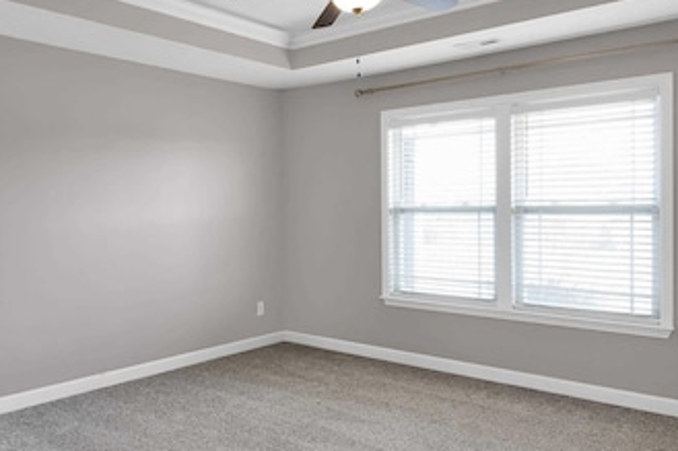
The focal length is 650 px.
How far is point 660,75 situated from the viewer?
4.33 m

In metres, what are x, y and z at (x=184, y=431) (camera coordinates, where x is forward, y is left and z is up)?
(3.69, 0.90, -1.19)

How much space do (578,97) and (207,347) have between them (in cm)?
335

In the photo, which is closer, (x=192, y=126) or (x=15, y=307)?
(x=15, y=307)

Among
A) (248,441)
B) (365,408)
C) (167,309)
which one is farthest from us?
(167,309)

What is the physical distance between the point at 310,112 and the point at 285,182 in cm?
70

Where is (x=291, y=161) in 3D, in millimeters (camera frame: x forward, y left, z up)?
(6050, 463, 597)

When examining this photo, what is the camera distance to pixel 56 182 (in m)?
4.16

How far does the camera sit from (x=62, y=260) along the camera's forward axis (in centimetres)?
420

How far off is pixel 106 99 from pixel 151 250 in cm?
119

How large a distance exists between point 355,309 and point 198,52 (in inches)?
101

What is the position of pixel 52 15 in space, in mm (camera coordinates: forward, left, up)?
(3478, 1631, 1199)

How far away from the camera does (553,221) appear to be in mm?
4777

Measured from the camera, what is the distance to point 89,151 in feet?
14.3

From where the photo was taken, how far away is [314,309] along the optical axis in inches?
235

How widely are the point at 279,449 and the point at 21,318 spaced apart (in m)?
1.88

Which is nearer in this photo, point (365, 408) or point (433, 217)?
point (365, 408)

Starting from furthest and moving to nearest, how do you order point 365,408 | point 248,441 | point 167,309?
point 167,309 > point 365,408 > point 248,441

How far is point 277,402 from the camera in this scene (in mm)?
4295

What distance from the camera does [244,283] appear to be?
226 inches

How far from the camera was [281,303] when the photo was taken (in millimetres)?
6147

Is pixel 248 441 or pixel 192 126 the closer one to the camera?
pixel 248 441

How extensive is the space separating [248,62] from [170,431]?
2719 millimetres
